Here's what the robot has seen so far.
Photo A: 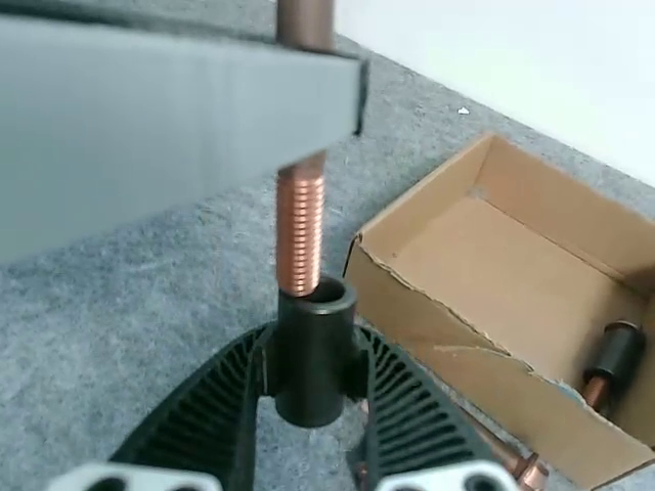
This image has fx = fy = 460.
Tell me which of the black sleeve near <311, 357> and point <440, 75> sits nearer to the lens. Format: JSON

{"answer": "black sleeve near <311, 357>"}

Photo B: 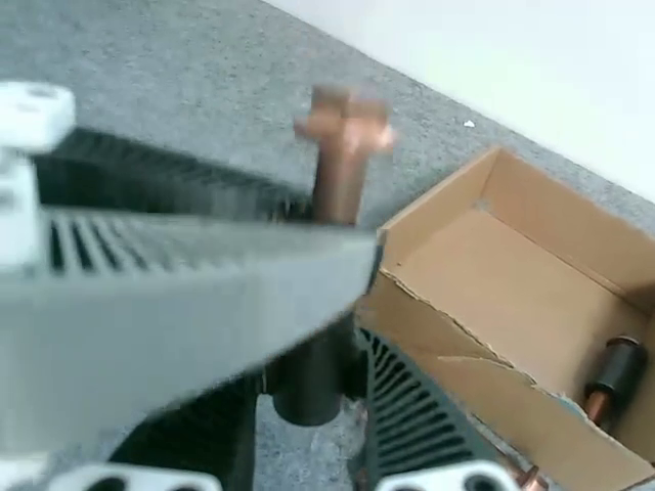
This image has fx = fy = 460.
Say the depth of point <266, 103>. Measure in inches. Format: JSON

{"answer_in": 15.8}

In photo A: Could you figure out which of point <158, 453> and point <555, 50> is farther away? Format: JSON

{"answer": "point <555, 50>"}

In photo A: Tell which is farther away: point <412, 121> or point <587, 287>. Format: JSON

{"answer": "point <412, 121>"}

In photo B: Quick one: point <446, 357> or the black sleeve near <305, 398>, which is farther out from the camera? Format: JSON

{"answer": "point <446, 357>"}

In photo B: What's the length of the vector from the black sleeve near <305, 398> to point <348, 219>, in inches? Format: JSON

{"answer_in": 1.7}

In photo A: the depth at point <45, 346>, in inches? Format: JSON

{"answer_in": 8.4}

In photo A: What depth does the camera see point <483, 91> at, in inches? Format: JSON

{"answer_in": 18.1}

